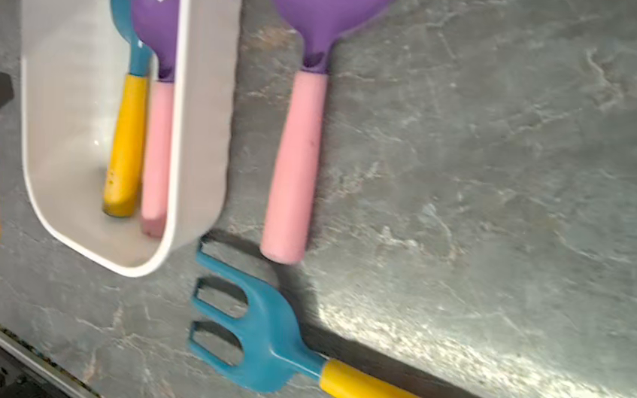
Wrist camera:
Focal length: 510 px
* **further back: the spot at pixel x=112, y=147 or the spot at pixel x=507, y=304:** spot at pixel x=112, y=147
* **depth of the spot at pixel x=89, y=151 (centimetres):** 37.7
* **more distant of the spot at pixel x=230, y=54 / the spot at pixel x=512, y=153:** spot at pixel x=230, y=54
* **distance from the spot at pixel x=380, y=277 to the spot at pixel x=230, y=54 (centimetres):** 14.6
* **depth to the spot at pixel x=107, y=58 (centimetres):** 36.7
* **the spot at pixel x=380, y=277 depth (centimetres):** 29.8
